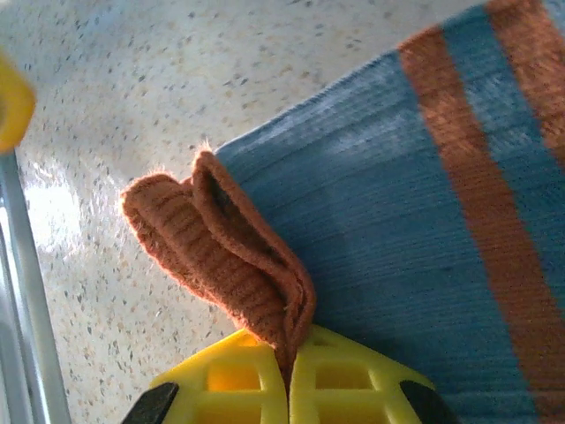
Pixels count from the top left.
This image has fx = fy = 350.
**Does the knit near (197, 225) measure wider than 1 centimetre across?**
Yes

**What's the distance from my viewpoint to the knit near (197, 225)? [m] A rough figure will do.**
0.08 metres

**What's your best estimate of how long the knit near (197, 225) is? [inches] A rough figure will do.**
2 inches

